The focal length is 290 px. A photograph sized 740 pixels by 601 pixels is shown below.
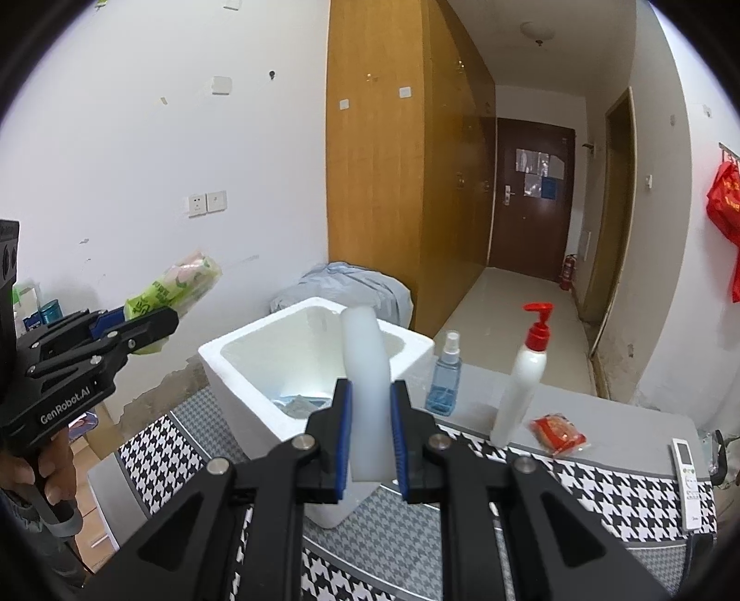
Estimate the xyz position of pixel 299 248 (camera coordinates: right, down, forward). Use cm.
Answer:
(-38.1, -35.4, 146.3)

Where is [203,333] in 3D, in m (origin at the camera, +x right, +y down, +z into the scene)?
(-0.723, 0.080, 1.073)

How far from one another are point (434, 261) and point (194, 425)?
4.871ft

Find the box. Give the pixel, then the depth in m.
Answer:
(259,370), 0.309 m

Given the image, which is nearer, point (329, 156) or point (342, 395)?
point (342, 395)

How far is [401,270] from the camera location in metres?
1.473

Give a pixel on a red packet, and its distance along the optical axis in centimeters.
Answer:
[557,427], 31.5 centimeters

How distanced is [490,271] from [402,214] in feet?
8.045

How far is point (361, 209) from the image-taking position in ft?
4.747

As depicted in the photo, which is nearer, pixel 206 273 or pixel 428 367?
pixel 206 273

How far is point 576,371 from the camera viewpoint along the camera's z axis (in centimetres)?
154.6

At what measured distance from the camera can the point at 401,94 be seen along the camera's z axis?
1061mm

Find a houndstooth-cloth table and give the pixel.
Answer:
(601,486)

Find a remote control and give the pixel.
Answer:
[689, 472]

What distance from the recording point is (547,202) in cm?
281.1

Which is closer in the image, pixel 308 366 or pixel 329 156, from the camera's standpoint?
pixel 308 366

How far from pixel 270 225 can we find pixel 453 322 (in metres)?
1.536

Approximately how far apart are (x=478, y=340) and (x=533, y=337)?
177.2 cm

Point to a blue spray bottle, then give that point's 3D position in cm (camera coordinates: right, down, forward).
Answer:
[446, 374], at (10.1, 8.0, 36.4)

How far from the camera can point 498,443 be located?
0.318 metres

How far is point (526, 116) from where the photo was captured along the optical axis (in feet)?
8.121

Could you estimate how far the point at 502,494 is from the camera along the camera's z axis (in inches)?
2.46
